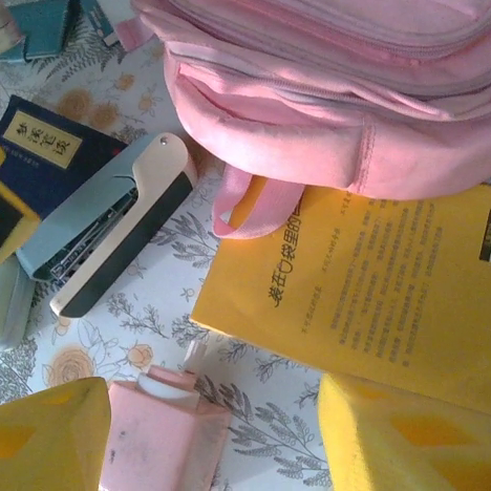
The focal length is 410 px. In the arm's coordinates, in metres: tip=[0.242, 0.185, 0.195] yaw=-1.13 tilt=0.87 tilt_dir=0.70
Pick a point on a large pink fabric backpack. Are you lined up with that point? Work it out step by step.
Large pink fabric backpack: at (341, 82)
Spot straight below the gripper: (295, 401)
Offset right in the picture ≈ 0.049 m
Offset up in the picture ≈ 0.162 m
Picture right, in the arm's axes = (cos(yaw), sin(yaw)) = (cos(-1.13), sin(-1.13)) = (0.427, -0.904)
Picture up, in the arm's axes = (-sin(yaw), cos(yaw)) = (0.904, 0.427)
Move = offset right * picture right + offset up * picture up = 0.049 * (0.427, -0.904) + 0.162 * (0.904, 0.427) = (0.167, 0.025) m
Goal = tip + move = (0.242, 0.185) + (0.167, 0.025) = (0.409, 0.210) m
Distance to move = sqrt(0.167^2 + 0.025^2) = 0.169 m
Lined up (within 0.02 m)? 0.169 >= 0.02, so no
